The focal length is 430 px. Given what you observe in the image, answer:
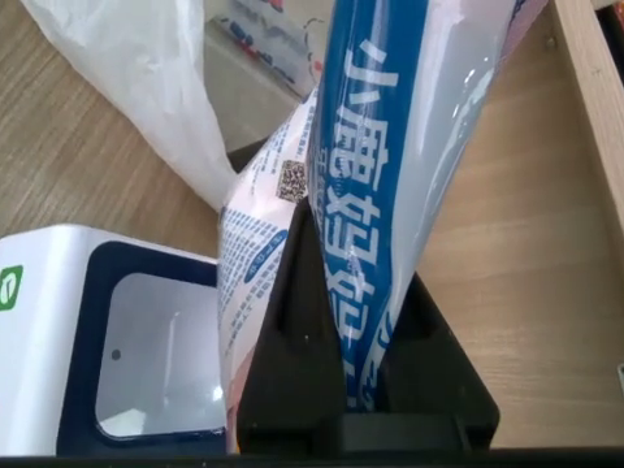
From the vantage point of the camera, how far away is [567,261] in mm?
412

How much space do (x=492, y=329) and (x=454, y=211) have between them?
15.9cm

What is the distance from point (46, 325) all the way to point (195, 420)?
77 millimetres

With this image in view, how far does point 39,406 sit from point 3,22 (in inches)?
7.61

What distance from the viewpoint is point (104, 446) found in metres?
0.152

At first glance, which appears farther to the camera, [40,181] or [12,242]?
[40,181]

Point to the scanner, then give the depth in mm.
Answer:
(91, 351), 156 mm

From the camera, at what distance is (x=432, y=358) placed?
0.073 metres

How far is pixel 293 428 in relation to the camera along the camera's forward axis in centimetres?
6.3

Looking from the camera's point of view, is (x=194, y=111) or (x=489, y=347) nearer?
(x=194, y=111)

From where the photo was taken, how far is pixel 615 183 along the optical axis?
0.977ft

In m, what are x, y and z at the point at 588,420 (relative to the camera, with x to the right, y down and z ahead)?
(0.219, 0.148, 0.343)

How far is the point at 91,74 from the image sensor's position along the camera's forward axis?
0.222 meters

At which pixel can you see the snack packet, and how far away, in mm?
[371,169], 65 mm

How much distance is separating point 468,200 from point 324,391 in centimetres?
50.5

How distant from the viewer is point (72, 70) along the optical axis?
235 millimetres

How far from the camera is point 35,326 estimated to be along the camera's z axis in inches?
5.70

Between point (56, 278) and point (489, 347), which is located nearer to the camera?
point (56, 278)

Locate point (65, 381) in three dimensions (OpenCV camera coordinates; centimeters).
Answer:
(-8.7, 5.2, 14.6)
